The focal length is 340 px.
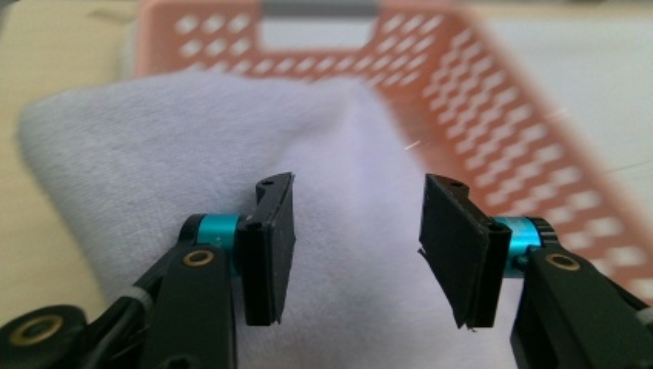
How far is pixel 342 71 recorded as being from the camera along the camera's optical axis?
0.853 feet

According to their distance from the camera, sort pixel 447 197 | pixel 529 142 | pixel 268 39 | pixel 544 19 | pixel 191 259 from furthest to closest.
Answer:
pixel 544 19 > pixel 268 39 > pixel 529 142 > pixel 447 197 > pixel 191 259

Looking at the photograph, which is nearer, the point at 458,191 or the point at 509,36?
the point at 458,191

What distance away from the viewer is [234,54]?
22.4cm

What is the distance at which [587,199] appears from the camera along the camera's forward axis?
179 millimetres

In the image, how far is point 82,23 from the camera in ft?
0.963

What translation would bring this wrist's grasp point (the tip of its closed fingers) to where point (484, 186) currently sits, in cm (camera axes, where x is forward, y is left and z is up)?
(12.7, -10.4, 0.6)

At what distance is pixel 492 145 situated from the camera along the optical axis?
231mm

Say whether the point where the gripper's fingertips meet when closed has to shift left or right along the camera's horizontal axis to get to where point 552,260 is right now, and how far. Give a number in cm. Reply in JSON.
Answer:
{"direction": "right", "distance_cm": 3.7}

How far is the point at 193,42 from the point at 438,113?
18.8 cm

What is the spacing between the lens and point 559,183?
0.628ft

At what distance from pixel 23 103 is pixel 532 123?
1.118 ft

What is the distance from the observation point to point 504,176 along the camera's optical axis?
8.82 inches

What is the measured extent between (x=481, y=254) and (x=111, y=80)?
0.295 m

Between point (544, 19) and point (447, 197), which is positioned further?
point (544, 19)

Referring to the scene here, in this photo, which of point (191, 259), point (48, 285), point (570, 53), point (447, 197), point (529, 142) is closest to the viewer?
point (191, 259)

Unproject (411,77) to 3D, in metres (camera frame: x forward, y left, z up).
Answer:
(0.278, -0.071, 0.089)

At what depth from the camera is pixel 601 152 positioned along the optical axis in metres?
0.286

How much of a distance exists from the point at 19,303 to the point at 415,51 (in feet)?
0.965

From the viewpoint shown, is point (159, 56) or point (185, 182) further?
point (159, 56)

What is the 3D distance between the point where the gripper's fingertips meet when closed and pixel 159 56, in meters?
0.159

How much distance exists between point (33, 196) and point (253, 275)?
0.204 meters

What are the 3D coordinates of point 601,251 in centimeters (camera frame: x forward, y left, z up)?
(17.5, -14.5, -3.5)

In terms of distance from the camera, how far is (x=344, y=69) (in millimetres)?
259

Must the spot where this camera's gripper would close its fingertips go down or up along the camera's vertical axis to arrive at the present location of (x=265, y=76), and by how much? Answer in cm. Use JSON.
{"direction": "up", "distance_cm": 8.6}

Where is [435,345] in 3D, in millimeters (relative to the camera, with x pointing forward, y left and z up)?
(150, -49, -72)

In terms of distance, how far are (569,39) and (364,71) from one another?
11.29 inches
